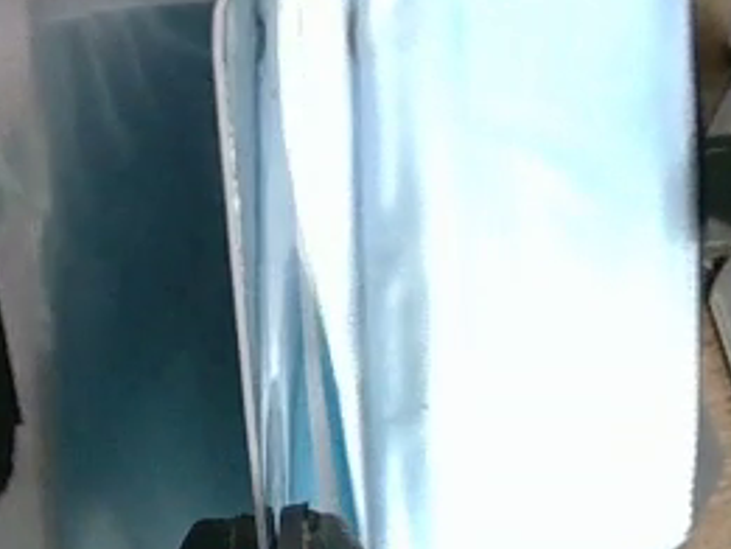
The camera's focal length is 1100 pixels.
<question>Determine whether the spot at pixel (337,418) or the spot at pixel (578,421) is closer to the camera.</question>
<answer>the spot at pixel (337,418)</answer>
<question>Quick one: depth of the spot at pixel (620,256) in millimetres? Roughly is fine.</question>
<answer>around 161 millimetres</answer>
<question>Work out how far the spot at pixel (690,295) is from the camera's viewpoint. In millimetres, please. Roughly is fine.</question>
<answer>around 173 millimetres</answer>
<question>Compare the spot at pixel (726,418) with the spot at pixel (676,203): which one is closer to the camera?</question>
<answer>the spot at pixel (676,203)</answer>
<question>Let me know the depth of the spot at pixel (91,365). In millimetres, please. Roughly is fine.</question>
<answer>around 110 millimetres</answer>
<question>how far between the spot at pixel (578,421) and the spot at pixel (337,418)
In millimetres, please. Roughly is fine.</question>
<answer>around 44 millimetres</answer>
